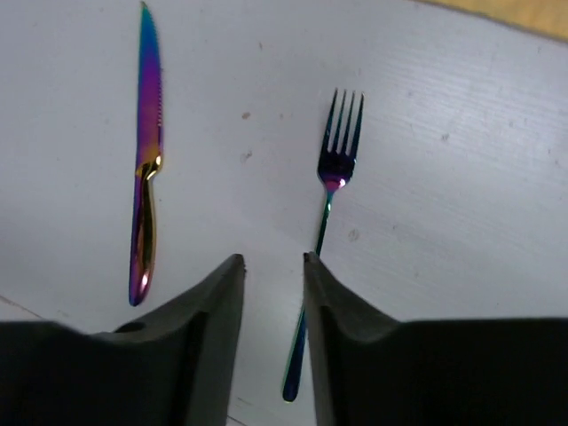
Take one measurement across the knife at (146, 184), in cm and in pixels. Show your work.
Actual span ≈ 20.0 cm
Opposite edges: (141, 302), (154, 23)
Span in pixels = √((154 - 141)² + (302 - 23)²) = 279 px
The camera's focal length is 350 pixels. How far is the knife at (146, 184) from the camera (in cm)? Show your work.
Distance from the camera = focal length · actual span / span in pixels = 350 · 20.0 / 279 = 25.1 cm
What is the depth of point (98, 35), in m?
0.253
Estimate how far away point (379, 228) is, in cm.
22.6
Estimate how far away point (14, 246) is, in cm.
27.6
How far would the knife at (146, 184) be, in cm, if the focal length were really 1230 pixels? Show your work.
Distance from the camera = focal length · actual span / span in pixels = 1230 · 20.0 / 279 = 88.2 cm
